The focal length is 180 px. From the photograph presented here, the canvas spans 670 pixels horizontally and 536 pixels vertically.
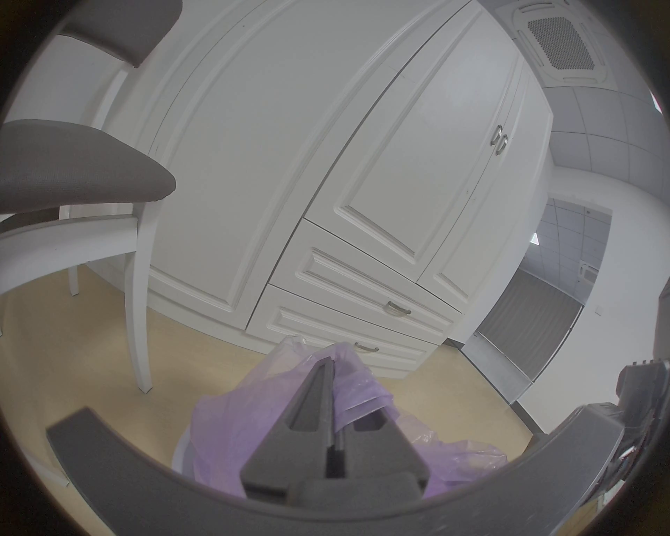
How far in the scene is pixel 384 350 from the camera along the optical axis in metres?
0.649

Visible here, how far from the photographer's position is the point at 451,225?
493 mm

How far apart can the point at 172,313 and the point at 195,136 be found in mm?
469

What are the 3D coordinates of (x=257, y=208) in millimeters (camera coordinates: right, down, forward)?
(-168, -130, 362)

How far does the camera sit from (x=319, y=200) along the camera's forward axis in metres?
0.385

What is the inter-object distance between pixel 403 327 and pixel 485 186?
57.4cm

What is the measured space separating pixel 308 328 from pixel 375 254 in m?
0.291

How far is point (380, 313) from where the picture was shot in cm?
55.9

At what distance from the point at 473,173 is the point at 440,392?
113.9 cm

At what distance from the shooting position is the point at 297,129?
0.313 m

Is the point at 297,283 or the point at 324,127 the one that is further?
the point at 297,283

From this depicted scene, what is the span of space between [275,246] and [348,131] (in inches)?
12.07

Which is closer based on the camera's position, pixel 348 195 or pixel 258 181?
pixel 258 181

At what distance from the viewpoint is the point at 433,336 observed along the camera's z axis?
69.3 cm

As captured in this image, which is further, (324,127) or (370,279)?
(370,279)

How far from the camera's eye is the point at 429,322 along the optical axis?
64.4 centimetres

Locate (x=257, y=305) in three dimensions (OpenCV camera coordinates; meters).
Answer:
(-0.208, 0.097, 0.457)

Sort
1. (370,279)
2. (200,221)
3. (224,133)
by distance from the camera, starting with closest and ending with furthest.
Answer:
1. (224,133)
2. (200,221)
3. (370,279)

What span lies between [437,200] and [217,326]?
0.729 m

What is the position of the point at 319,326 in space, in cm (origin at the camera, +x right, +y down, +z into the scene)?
(-4.5, 17.3, 52.8)

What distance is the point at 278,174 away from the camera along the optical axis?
0.344 metres

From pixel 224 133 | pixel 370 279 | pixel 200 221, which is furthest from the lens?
pixel 370 279

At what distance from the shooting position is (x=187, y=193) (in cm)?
30.9
